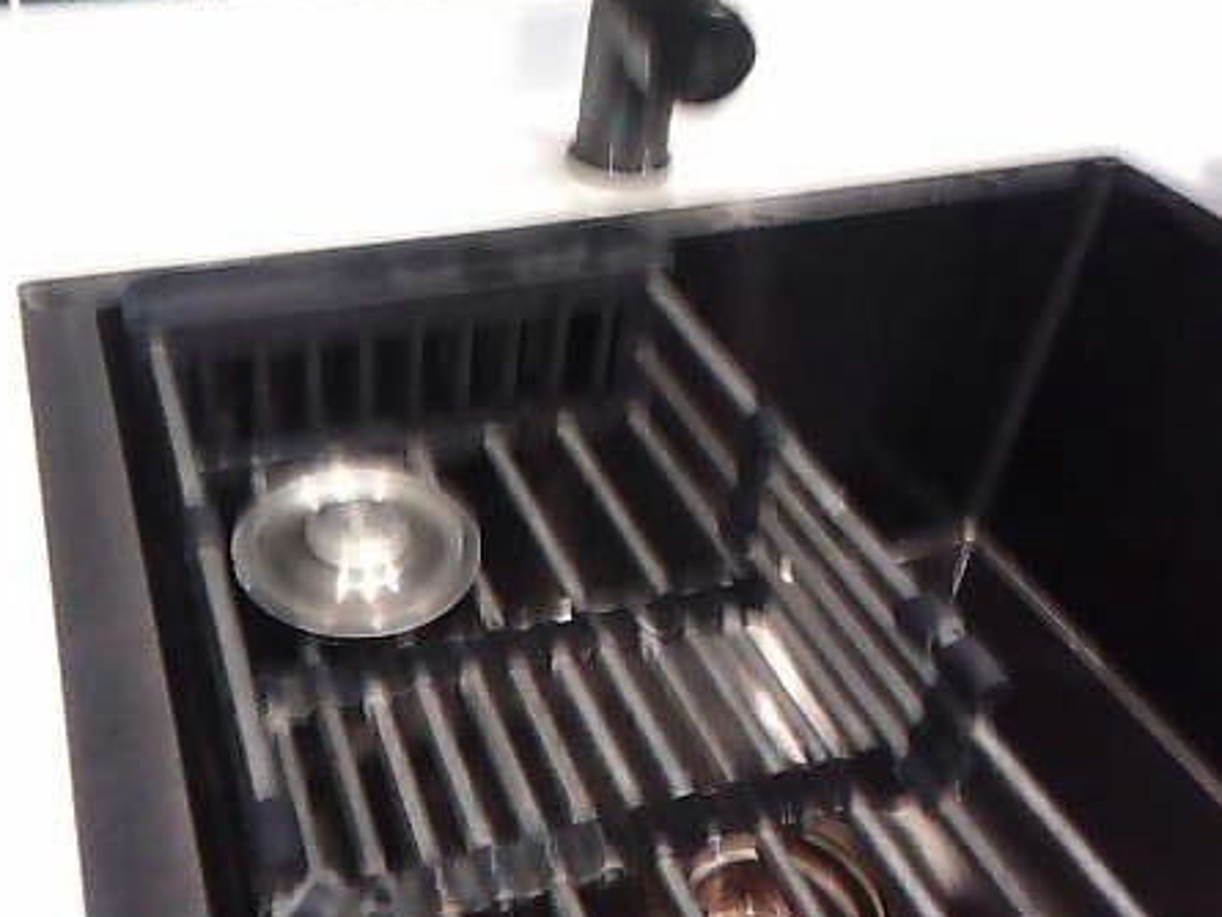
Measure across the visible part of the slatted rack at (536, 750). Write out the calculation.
True size ~ 19.6 cm
Opposite edges: (244, 779), (940, 606)
Size in pixels = sqrt((940 - 244)**2 + (779 - 606)**2) = 717 px
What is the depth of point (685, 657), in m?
0.43
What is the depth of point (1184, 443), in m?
0.55
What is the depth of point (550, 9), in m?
0.58
